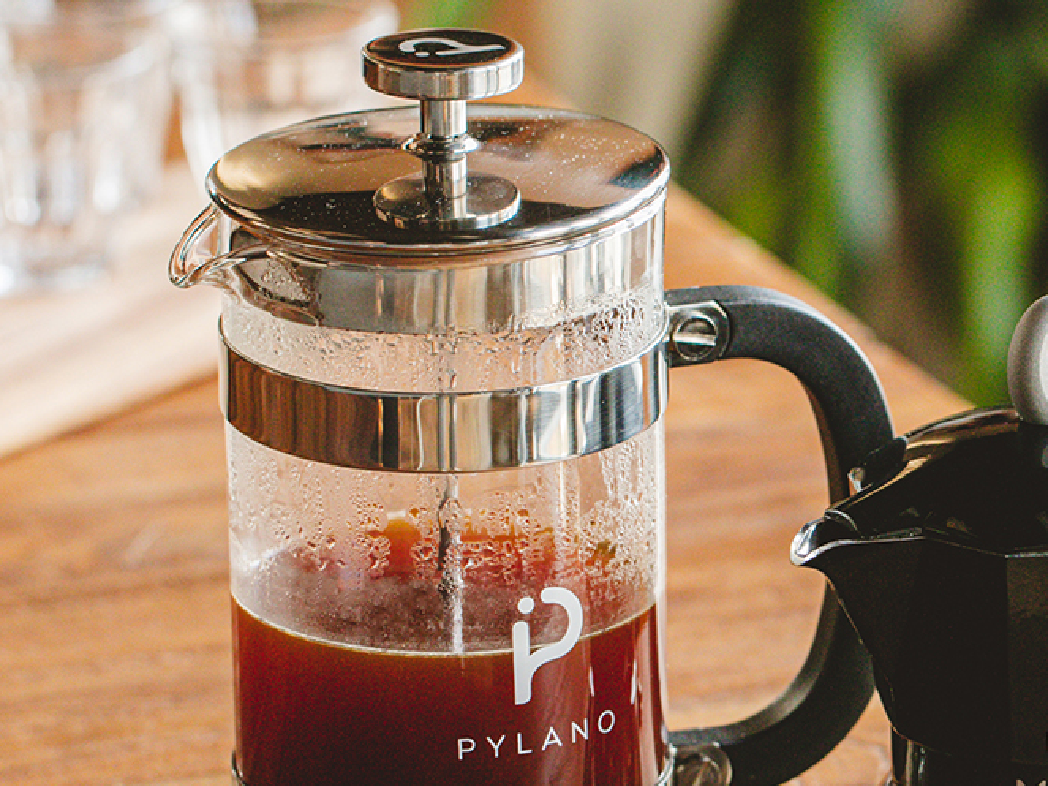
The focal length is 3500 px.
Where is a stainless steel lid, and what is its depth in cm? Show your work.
Position in the image: (440, 168)
Opposite edges: (207, 182), (663, 152)
Apparent size = √((663 − 207)² + (182 − 152)²) = 457 px
Physical size ≈ 9.4 cm
Distance = focal length × physical size ÷ apparent size = 3500 × 9.4 ÷ 457 = 72.0 cm
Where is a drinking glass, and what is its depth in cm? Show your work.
Position in the image: (45, 143)
Opposite edges: (30, 291), (56, 24)
Apparent size = √((56 − 30)² + (291 − 24)²) = 268 px
Physical size ≈ 10.2 cm
Distance = focal length × physical size ÷ apparent size = 3500 × 10.2 ÷ 268 = 133.2 cm
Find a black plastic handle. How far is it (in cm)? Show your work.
Position in the image: (846, 443)
Opposite edges: (781, 782), (786, 296)
Apparent size = √((786 − 781)² + (782 − 296)²) = 486 px
Physical size ≈ 10.9 cm
Distance = focal length × physical size ÷ apparent size = 3500 × 10.9 ÷ 486 = 78.5 cm
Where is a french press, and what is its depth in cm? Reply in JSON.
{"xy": [474, 547], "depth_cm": 75.2}
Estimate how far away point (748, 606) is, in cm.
104.8
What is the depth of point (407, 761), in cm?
75.5
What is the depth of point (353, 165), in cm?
73.0
